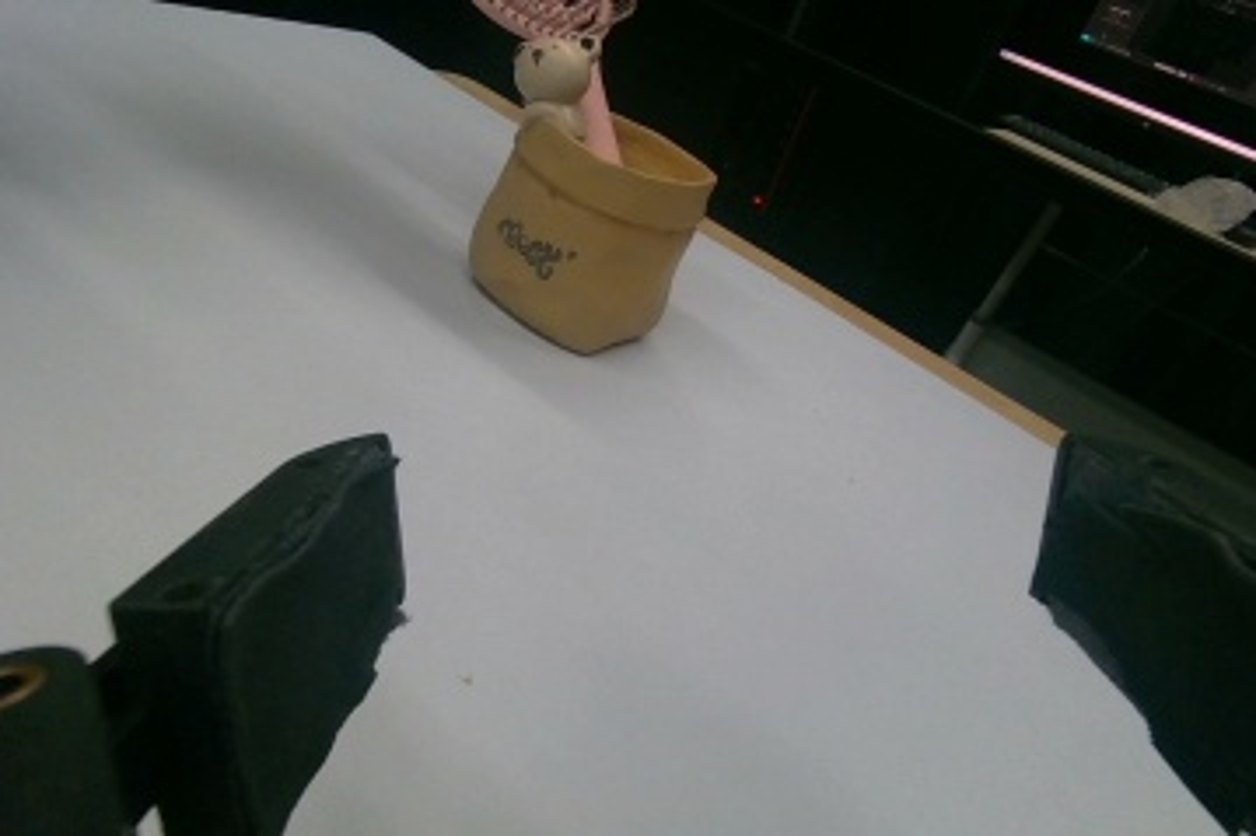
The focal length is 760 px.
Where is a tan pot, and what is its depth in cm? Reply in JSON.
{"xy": [589, 222], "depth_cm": 27.5}
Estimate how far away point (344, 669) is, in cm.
7.7
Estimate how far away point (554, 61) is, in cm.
26.8
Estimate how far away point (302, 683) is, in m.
0.068
